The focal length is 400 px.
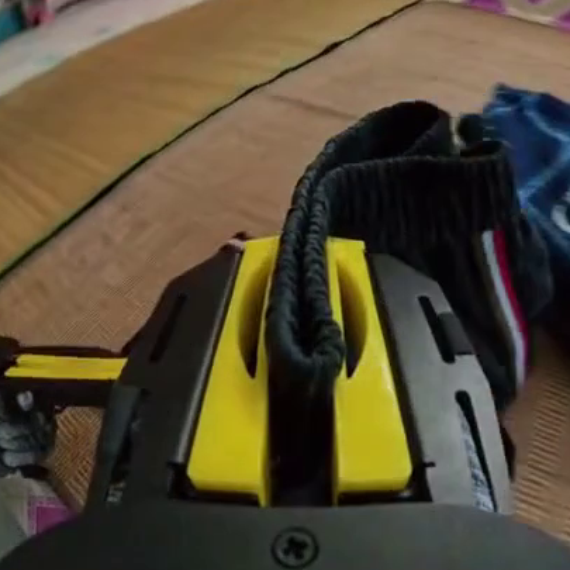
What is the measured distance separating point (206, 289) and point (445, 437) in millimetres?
63

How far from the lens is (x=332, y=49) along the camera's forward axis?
3.141 feet

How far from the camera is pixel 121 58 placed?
1088mm

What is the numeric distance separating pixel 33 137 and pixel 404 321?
102.8cm

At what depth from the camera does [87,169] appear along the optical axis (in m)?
0.68

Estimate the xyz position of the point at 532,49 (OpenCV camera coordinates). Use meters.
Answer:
(0.774, -0.709, 0.949)

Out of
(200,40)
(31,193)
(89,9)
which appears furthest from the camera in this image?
(89,9)

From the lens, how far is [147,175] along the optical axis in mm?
646

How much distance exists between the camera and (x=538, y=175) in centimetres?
35.7

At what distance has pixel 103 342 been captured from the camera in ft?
1.47

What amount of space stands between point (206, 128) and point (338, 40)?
57.0 centimetres

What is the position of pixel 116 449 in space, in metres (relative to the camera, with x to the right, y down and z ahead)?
(-0.031, 0.031, 0.067)

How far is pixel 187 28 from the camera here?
1.21m

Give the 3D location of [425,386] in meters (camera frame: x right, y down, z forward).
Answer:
(0.027, 0.020, 0.074)

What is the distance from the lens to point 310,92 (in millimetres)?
798

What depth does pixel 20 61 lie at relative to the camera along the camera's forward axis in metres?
1.33

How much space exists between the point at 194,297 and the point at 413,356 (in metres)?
0.05

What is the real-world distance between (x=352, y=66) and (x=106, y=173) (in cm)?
63.2

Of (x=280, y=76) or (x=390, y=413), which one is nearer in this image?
(x=390, y=413)

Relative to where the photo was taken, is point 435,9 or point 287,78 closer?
point 287,78

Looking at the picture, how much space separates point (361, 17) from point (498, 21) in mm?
536

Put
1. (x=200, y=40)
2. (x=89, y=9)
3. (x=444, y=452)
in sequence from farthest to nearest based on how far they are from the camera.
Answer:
(x=89, y=9) → (x=200, y=40) → (x=444, y=452)

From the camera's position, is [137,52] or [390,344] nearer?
[390,344]
